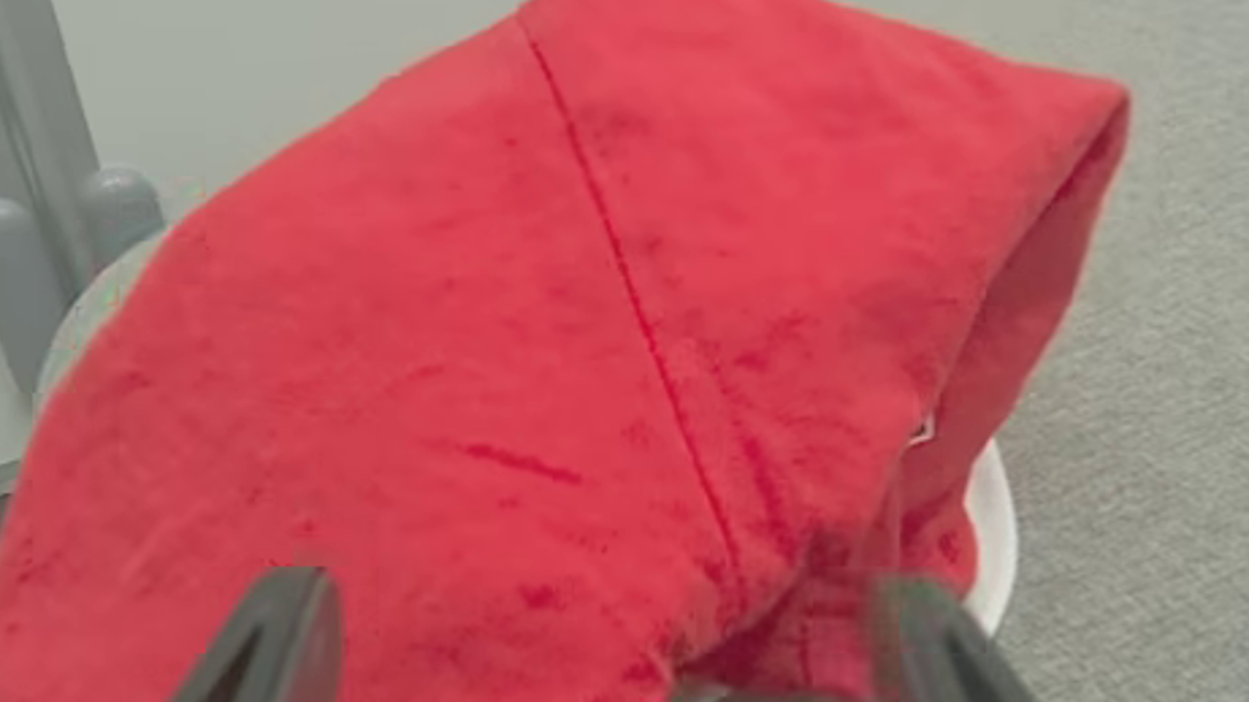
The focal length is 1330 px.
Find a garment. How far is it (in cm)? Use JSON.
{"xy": [570, 361], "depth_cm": 16.2}
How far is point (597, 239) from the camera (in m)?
0.170
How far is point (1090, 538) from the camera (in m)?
0.232
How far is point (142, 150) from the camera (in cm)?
75.0
